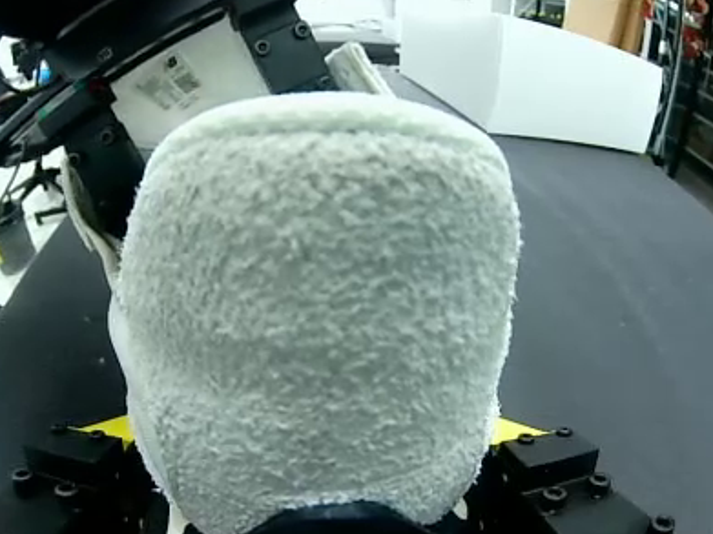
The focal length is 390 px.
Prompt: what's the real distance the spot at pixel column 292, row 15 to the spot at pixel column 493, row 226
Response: 98 mm.

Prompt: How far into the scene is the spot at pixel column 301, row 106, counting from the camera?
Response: 48 mm.

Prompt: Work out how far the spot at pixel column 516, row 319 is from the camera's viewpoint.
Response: 173 mm.

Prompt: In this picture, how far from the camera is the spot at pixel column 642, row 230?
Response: 263 mm.

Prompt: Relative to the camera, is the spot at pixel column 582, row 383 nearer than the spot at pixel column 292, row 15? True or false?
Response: False.

